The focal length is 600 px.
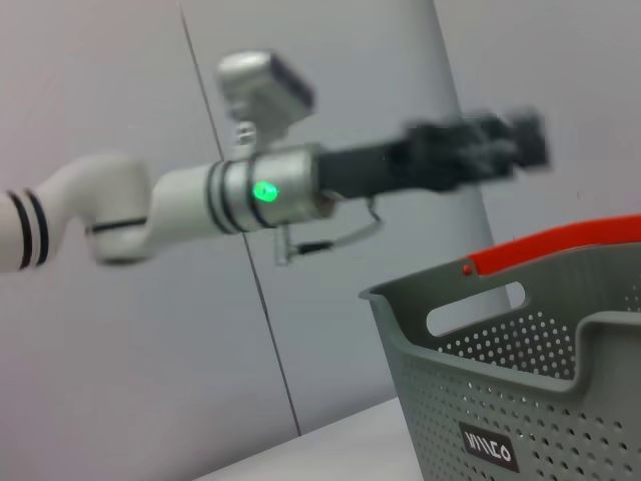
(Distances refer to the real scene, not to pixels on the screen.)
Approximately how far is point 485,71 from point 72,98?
1.733 feet

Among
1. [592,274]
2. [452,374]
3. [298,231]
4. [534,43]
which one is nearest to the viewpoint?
[452,374]

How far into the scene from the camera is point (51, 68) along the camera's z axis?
2.440ft

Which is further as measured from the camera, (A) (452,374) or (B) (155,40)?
(B) (155,40)

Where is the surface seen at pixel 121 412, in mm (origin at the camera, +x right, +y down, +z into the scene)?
(-258, 212, 763)

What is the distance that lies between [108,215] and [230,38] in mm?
369

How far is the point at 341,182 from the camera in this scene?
1.565 feet

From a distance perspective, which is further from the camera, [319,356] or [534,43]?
[319,356]

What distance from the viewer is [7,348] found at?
0.725 metres

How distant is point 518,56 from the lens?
2.457ft

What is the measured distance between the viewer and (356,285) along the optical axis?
86.8cm

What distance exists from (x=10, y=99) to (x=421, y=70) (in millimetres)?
547

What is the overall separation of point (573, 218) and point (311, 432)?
430 millimetres

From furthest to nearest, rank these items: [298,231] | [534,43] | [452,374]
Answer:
[298,231] > [534,43] > [452,374]

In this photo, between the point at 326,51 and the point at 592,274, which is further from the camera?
the point at 326,51

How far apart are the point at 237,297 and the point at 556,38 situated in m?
0.500

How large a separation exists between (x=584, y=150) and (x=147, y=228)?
1.588 feet

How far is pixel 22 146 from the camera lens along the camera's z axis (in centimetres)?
73.4

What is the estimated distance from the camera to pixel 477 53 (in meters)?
0.817

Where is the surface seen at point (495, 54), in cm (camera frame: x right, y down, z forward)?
(21.5, -24.1, 78.6)

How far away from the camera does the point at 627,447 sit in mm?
270

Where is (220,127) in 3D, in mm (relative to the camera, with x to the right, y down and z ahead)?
(-143, -152, 809)

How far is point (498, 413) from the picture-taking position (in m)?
0.353
